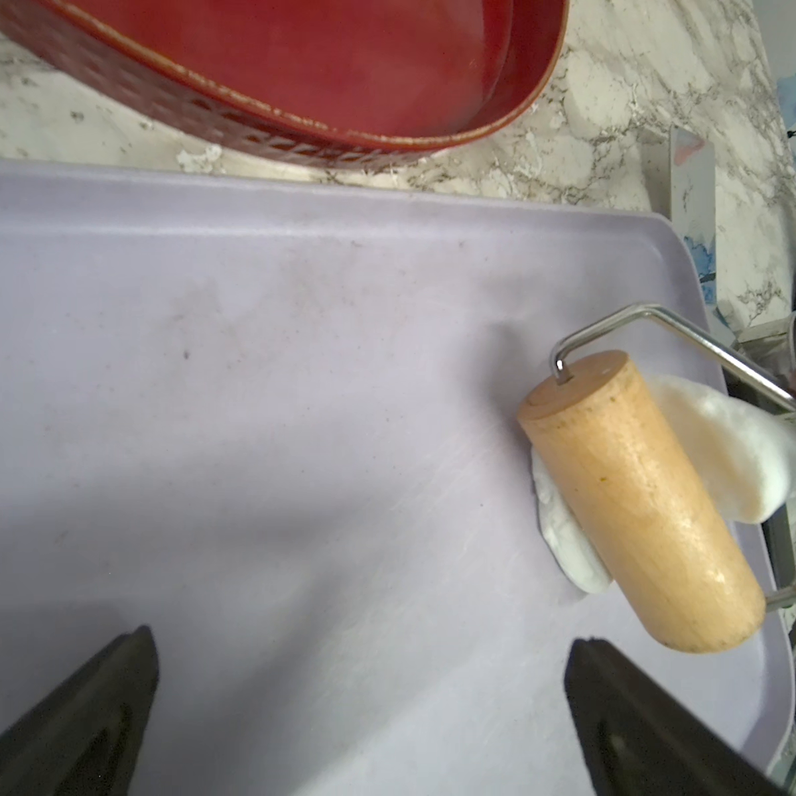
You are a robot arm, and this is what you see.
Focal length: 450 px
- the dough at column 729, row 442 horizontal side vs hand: Right.
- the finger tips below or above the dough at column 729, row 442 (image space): Below.
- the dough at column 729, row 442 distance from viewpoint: 6 in.
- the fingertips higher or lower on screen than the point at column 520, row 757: Higher.
